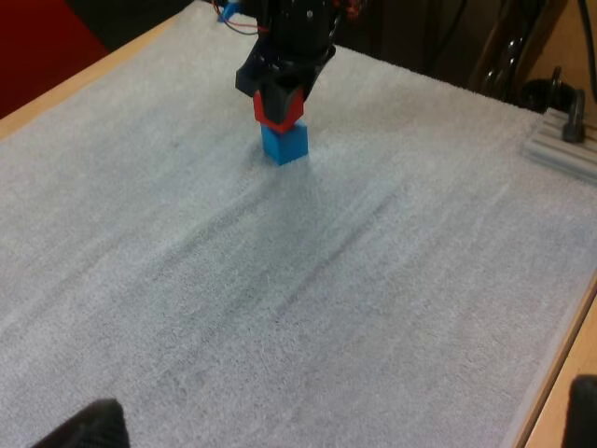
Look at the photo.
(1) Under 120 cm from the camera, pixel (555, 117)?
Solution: yes
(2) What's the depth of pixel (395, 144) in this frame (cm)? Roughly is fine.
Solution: 67 cm
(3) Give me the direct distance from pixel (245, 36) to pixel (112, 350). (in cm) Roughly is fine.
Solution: 53 cm
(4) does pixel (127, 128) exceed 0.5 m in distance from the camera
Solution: yes
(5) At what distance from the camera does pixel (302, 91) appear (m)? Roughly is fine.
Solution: 0.57 m
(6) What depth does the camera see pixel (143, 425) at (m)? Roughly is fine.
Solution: 0.46 m
